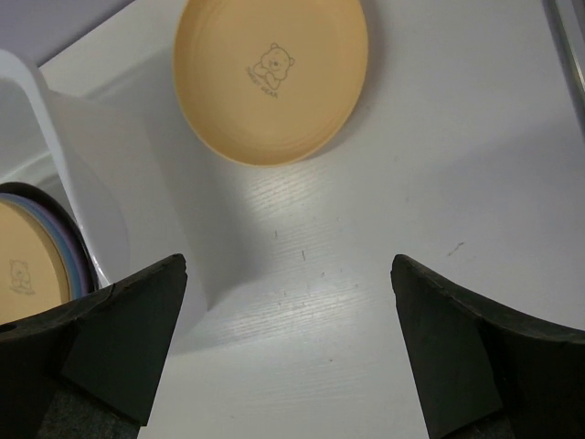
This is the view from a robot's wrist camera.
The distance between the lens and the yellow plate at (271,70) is 14.0in.
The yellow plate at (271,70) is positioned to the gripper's left.
